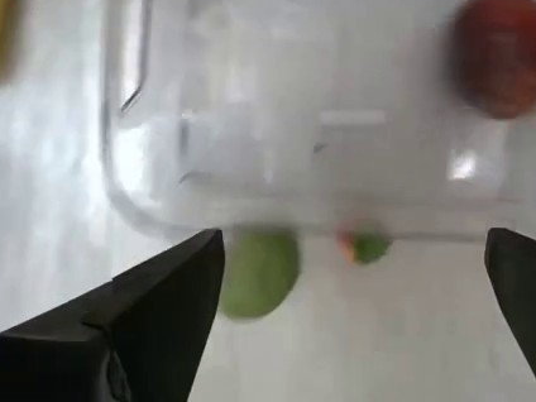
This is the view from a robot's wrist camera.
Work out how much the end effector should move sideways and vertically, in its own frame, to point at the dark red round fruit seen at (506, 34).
You'd move 10.1 cm to the right and 5.3 cm up.
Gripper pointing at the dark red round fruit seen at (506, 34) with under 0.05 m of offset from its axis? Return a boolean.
False
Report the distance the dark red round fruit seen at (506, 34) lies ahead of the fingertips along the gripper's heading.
Still 15.9 cm.
